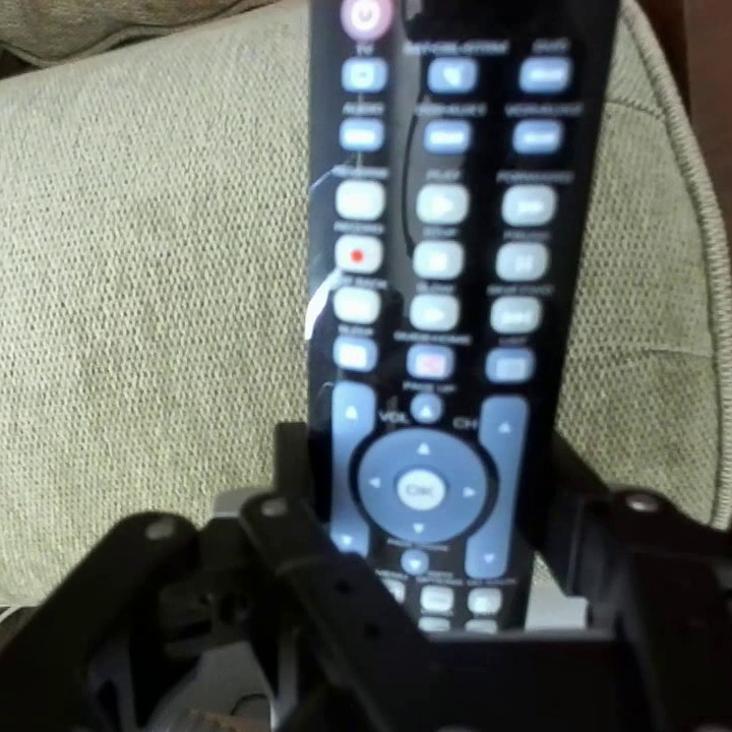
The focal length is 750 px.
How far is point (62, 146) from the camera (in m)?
0.34
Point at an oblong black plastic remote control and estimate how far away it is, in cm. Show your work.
Pixel: (449, 315)
Edges: (308, 312), (569, 316)
Size in pixels = √((569 − 308)² + (316 − 312)²) = 261 px
Actual size ≈ 4.7 cm
Depth = focal length × actual size / size in pixels = 750 × 4.7 / 261 = 13.5 cm
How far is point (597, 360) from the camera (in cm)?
28.0
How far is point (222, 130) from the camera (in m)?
0.32
